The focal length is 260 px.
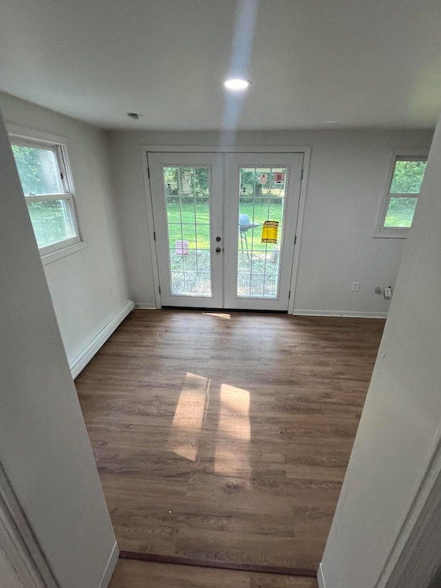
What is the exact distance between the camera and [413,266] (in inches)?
22.6

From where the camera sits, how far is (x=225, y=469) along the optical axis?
1.67m

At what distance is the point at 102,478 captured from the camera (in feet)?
5.40

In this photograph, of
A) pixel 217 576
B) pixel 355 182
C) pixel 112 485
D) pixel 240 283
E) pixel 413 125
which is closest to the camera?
pixel 217 576

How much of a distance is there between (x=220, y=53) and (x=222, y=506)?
2203mm

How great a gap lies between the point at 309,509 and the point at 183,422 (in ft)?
3.12

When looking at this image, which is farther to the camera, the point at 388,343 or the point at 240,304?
the point at 240,304

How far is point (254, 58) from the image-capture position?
107 centimetres

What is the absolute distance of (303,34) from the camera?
35.0 inches

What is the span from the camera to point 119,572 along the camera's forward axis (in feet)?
4.10

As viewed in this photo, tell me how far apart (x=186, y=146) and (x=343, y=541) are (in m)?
3.24

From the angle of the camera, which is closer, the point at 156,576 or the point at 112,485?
the point at 156,576

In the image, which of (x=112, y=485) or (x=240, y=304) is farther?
(x=240, y=304)

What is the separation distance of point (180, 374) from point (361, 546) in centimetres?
182

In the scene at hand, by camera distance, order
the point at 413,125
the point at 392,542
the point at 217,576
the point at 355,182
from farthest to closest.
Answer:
1. the point at 355,182
2. the point at 413,125
3. the point at 217,576
4. the point at 392,542

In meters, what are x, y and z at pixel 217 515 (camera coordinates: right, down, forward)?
(-0.02, 1.19, 1.45)

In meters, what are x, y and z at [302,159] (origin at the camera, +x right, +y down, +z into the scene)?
(0.89, -1.45, 2.77)

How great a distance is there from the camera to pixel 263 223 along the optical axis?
10.0 feet

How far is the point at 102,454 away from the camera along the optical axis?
1.78 meters

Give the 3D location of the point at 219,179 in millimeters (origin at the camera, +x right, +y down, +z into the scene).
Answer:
(-7, -1288, 2919)

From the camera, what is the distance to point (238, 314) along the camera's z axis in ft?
11.4

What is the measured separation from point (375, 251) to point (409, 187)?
0.75 meters

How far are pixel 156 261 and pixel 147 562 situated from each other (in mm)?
2760
